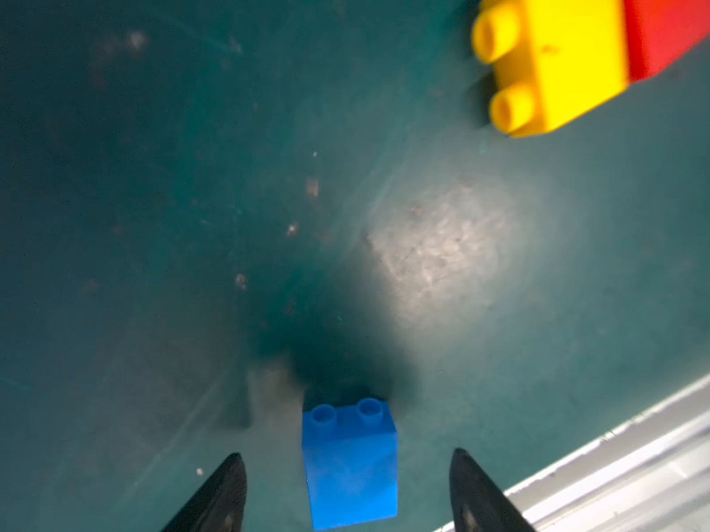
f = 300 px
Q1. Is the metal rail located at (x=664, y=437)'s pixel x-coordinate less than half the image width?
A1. No

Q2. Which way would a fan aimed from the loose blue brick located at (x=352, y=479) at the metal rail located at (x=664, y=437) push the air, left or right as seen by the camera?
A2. Right

